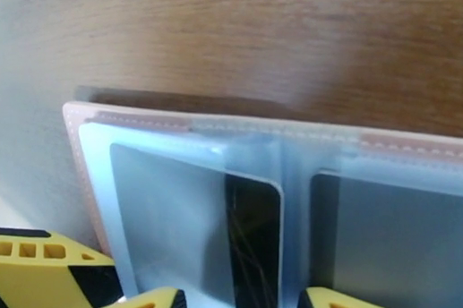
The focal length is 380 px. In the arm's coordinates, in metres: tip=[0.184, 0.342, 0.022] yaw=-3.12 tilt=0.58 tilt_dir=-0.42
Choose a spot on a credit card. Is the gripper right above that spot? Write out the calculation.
Credit card: at (252, 247)
Spot straight below the gripper: (261, 294)
Offset right in the picture ≈ 0.000 m
Offset up in the picture ≈ 0.019 m
Picture right, in the arm's axes = (cos(yaw), sin(yaw)) = (cos(-3.12), sin(-3.12)) = (-1.000, -0.022)
Picture up, in the arm's axes = (-sin(yaw), cos(yaw)) = (0.022, -1.000)
Move = offset right × picture right + offset up × picture up = 0.000 × (-1.000, -0.022) + 0.019 × (0.022, -1.000) = (0.000, -0.019) m
Target = tip + move = (0.184, 0.342) + (0.000, -0.019) = (0.184, 0.323) m
Length of the move = √(0.000² + (-0.019)²) = 0.019 m
Lined up (within 0.02 m)? 0.019 < 0.02, so yes
